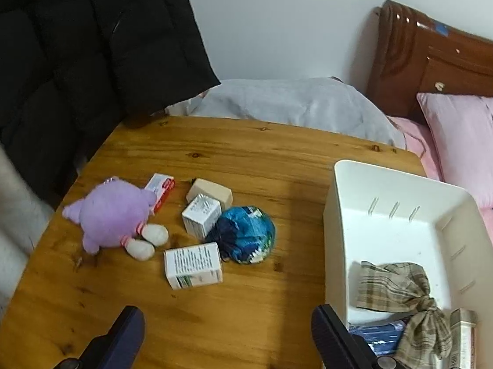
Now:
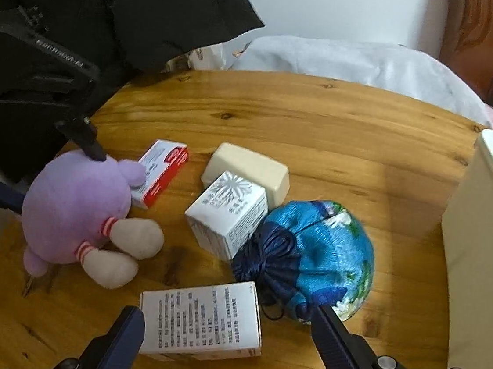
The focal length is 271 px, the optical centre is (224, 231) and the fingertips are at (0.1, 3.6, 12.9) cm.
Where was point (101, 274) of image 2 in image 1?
[136, 252]
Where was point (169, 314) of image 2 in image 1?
[179, 259]
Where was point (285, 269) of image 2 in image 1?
[230, 237]
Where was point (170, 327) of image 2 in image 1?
[180, 264]
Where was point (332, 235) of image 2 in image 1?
[251, 221]
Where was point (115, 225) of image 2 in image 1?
[144, 227]
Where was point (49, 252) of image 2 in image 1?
[102, 240]
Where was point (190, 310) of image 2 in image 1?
[189, 256]
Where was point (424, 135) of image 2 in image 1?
[324, 159]
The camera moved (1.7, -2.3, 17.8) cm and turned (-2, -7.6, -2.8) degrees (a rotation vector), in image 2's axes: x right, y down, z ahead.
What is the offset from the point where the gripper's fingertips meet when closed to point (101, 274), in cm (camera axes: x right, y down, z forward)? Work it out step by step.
Same point in image 1: (136, 252)
Lens distortion: too large to triangulate
Depth ≈ 16.7 cm
Right of the camera ≈ -8.3 cm
Down from the camera ≈ 2.9 cm
Offset = (right, down, depth) - fingertips = (-8.3, 2.9, 16.7) - (0.1, 3.6, 12.9) = (-8.4, -0.7, 3.8) cm
Is that point where the fingertips would close? no
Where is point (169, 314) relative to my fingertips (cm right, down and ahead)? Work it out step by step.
Same point in image 1: (179, 259)
Lens distortion: small
Corrected for the turn = (179, 259) rotated by (2, 7.6, 2.8) degrees = (214, 248)
Disparity in y = 248 - 314 = -66 px
Pixels from centre = 248 - 231 = 17 px
Depth = (focal length * move down - pixels from centre * move ahead) / disparity = (271 * (-2.3) - 17 * 17.8) / (-66) = (-623.3 - 302.6) / (-66) = -925.9 / (-66) = 14.0 cm
Right of the camera ≈ -3.0 cm
Down from the camera ≈ 4.5 cm
Offset = (right, down, depth) - fingertips = (-3.0, 4.5, 14.0) - (0.1, 3.6, 12.9) = (-3.1, 0.9, 1.1) cm
Is that point where the fingertips would close? maybe
